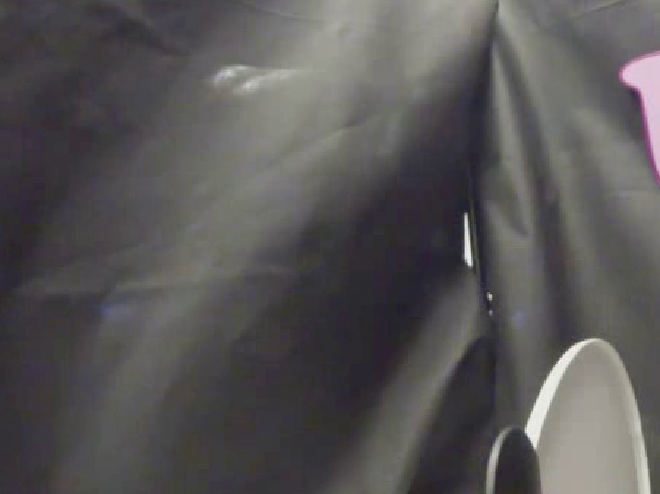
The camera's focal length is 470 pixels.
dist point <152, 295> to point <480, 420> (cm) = 41.0
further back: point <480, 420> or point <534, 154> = point <534, 154>
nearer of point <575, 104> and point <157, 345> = point <157, 345>
